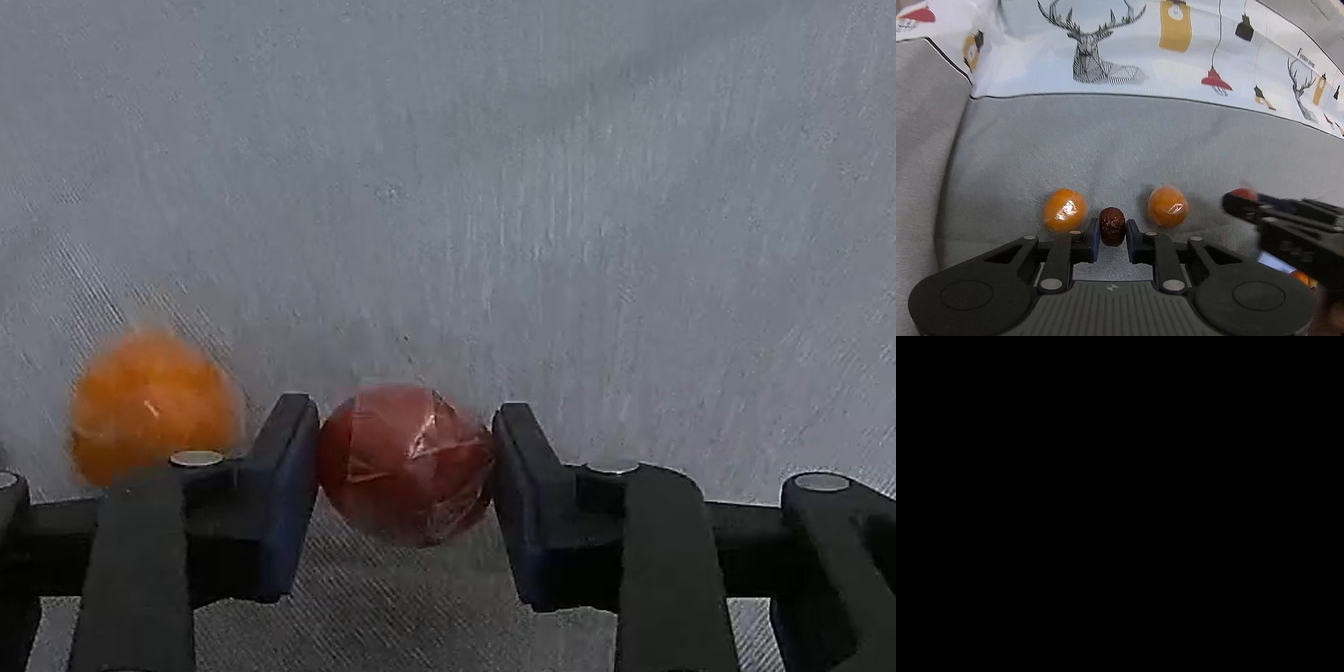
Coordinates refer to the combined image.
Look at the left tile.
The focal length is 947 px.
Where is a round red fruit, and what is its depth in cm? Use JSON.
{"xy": [406, 463], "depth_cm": 12.6}
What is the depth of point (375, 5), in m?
0.288
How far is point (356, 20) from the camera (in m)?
0.285
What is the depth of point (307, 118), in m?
0.264
